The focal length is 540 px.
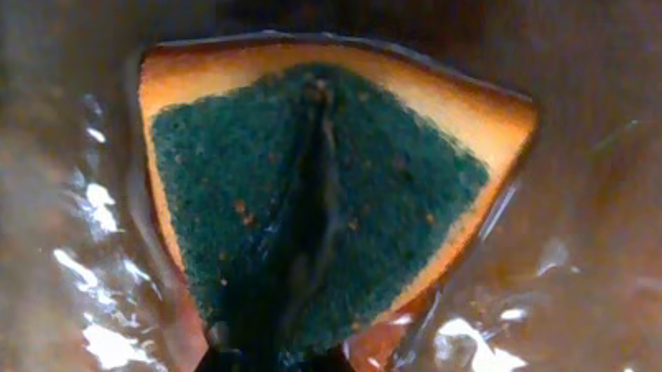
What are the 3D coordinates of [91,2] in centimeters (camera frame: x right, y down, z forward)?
(-3.4, -2.6, 7.2)

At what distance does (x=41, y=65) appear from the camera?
0.242 feet

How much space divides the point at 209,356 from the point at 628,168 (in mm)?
74

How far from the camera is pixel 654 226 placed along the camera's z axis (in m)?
0.10

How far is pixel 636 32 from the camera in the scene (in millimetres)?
87

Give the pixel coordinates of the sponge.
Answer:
(302, 211)

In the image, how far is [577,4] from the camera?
0.272 ft

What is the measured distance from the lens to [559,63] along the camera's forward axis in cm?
8.5

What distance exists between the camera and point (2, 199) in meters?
0.08

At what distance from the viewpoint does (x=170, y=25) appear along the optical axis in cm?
7.3

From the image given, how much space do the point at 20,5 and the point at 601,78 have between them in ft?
0.29

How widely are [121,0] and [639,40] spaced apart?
0.08 metres

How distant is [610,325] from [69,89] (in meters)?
0.10

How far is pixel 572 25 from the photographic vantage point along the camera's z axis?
0.08 meters

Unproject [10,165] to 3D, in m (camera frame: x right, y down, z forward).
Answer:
(-0.049, -0.003, 0.077)
